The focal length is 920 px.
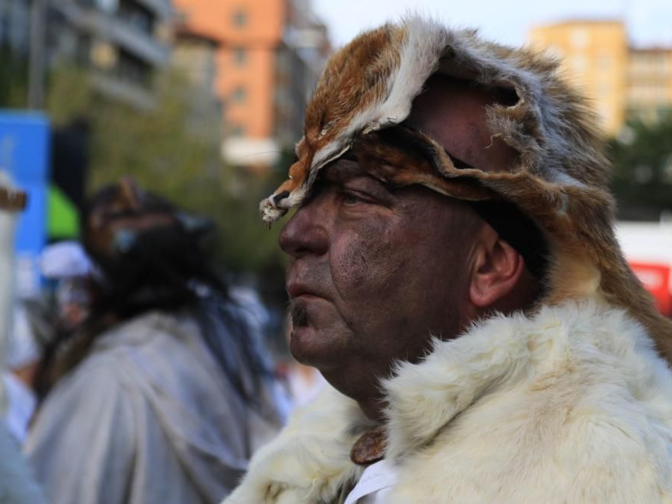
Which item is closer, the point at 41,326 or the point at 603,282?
the point at 603,282

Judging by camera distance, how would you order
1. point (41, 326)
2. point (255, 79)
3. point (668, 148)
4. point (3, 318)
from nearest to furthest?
point (3, 318), point (41, 326), point (668, 148), point (255, 79)

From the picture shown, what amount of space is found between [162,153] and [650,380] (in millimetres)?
23031

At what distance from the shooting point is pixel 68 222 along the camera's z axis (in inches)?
287

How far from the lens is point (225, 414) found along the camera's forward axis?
3.27 meters

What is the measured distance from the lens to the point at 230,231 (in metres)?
34.0

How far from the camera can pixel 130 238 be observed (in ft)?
11.3

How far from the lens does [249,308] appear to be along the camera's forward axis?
3.64 meters

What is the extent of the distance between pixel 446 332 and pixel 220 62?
68.4 m

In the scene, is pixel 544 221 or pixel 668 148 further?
pixel 668 148

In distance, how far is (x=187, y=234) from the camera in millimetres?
3501

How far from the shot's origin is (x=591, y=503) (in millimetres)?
1189

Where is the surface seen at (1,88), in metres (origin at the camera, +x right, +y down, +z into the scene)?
(-7.43, -3.65, 20.30)

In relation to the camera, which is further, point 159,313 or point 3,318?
point 159,313

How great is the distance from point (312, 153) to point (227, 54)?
6873 centimetres

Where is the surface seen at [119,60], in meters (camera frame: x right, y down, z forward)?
(-10.11, -8.95, 42.63)

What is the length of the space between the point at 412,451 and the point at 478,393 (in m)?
0.13

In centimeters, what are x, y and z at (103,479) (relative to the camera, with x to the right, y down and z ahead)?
(-75, 73, 294)

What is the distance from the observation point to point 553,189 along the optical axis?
140 cm

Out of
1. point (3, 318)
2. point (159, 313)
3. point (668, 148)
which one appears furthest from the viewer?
point (668, 148)

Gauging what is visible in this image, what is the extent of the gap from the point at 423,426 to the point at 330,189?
432mm

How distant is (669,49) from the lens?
73887mm

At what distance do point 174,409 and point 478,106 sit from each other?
195 centimetres
